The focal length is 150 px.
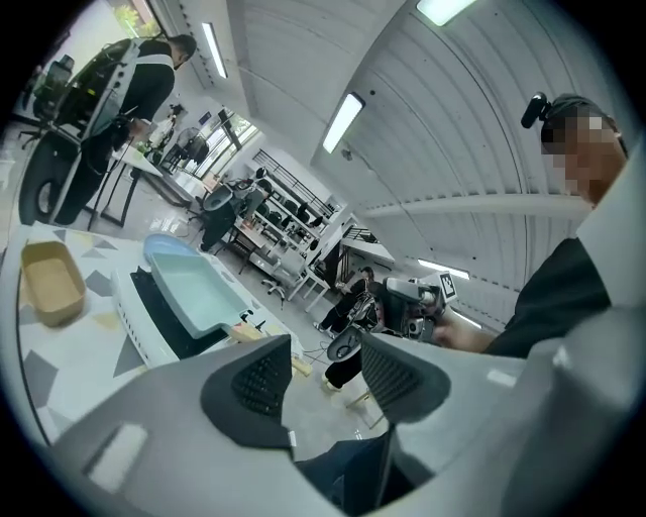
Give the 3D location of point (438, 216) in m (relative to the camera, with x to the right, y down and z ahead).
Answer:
(1.875, -0.757, 2.149)

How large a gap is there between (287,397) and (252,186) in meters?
2.551

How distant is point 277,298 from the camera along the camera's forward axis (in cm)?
276.8

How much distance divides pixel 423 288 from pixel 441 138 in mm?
1918

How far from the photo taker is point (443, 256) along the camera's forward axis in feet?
9.642

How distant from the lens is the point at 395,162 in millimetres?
1892

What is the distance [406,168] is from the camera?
184.6cm

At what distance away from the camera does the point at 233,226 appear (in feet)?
7.066

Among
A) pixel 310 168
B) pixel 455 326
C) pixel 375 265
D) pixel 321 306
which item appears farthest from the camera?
pixel 375 265

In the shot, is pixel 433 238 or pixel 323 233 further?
pixel 323 233

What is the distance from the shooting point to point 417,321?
0.848 ft

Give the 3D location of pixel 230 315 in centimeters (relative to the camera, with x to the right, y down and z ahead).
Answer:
(-20.7, 11.7, 29.2)

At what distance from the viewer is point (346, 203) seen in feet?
12.229

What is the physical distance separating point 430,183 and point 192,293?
2579mm

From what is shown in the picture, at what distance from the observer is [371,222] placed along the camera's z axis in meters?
4.003

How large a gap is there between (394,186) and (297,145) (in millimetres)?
2460

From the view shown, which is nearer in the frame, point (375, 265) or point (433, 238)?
point (433, 238)

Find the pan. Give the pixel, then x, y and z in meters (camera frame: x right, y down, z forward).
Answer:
[190,292], at (-0.281, 0.063, 0.254)
